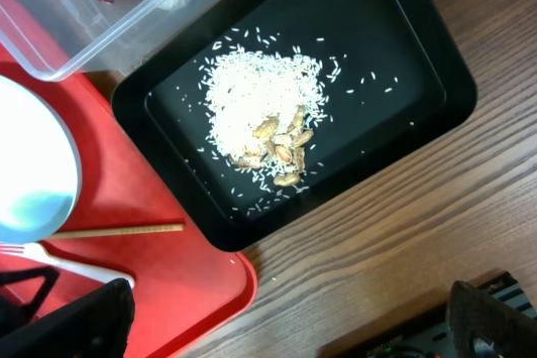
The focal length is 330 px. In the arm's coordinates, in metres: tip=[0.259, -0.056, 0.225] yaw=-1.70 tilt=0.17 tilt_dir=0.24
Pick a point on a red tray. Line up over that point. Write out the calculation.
Red tray: at (195, 288)
Where the gripper would land: (306, 148)
Offset right in the image ≈ -0.126 m
Offset up in the image ≈ -0.169 m
Image right, in the arm's axes = (cos(yaw), sin(yaw)) = (cos(-1.70), sin(-1.70)) = (-0.129, -0.992)
Image up, in the arm's axes = (-sin(yaw), cos(yaw)) = (0.992, -0.129)
Move = offset right × image right + offset up × image up = -0.126 × (-0.129, -0.992) + (-0.169) × (0.992, -0.129) = (-0.151, 0.147) m
New position = tip + move = (0.259, -0.056) + (-0.151, 0.147) = (0.108, 0.091) m
Distance to move = √((-0.151)² + 0.147²) = 0.211 m
Lined up to begin with (within 0.02 m)? 0.211 ≥ 0.02, so no
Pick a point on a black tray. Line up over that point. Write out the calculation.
Black tray: at (386, 29)
Where the gripper would land: (306, 148)
Offset right in the image ≈ 0.068 m
Offset up in the image ≈ 0.108 m
Image right, in the arm's axes = (cos(yaw), sin(yaw)) = (cos(-1.70), sin(-1.70)) = (-0.129, -0.992)
Image up, in the arm's axes = (-sin(yaw), cos(yaw)) = (0.992, -0.129)
Move = offset right × image right + offset up × image up = 0.068 × (-0.129, -0.992) + 0.108 × (0.992, -0.129) = (0.098, -0.081) m
New position = tip + move = (0.259, -0.056) + (0.098, -0.081) = (0.357, -0.137) m
Distance to move = √(0.098² + (-0.081)²) = 0.127 m
Lined up to begin with (within 0.02 m)? 0.127 ≥ 0.02, so no
